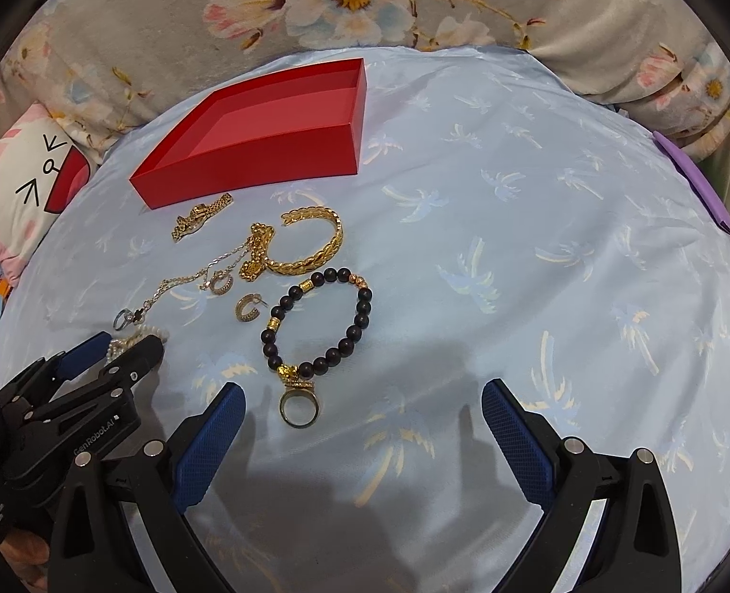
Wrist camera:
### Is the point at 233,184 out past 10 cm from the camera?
yes

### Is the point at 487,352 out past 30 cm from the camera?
no

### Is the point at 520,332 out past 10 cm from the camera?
yes

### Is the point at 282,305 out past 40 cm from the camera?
no

